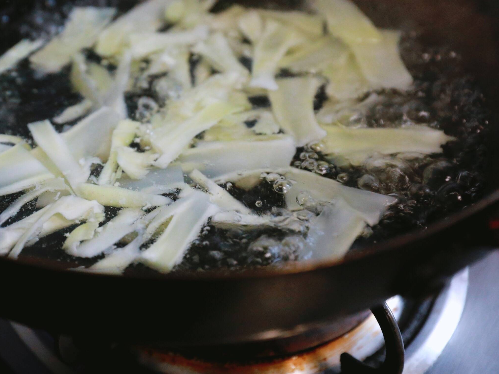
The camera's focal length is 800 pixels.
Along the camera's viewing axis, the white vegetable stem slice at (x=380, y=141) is 0.330m out.
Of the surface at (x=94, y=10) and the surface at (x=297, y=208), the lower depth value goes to the surface at (x=297, y=208).
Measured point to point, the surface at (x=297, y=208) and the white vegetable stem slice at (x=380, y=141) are 0.051m apart.
